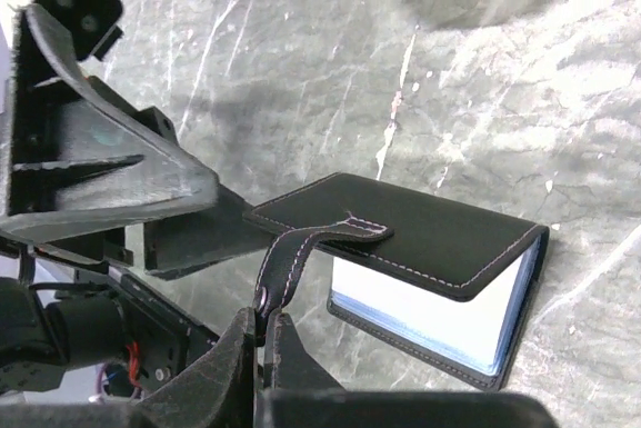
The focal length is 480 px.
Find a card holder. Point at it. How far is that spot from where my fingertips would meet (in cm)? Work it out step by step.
Where the fingertips would meet: pixel (267, 325), depth ≈ 14.9 cm
Card holder: pixel (456, 247), depth ≈ 16.8 cm
Forward = object depth − fingertip depth = 16.8 − 14.9 = 1.9 cm
Right of the fingertips ≈ 6.5 cm
Down from the fingertips ≈ -2.5 cm
Distance = √(forward² + right² + down²) = √(1.9² + 6.5² + (-2.5)²) = 7.2 cm
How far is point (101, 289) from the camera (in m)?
0.458
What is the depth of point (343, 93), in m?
0.271
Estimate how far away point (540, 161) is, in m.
0.205
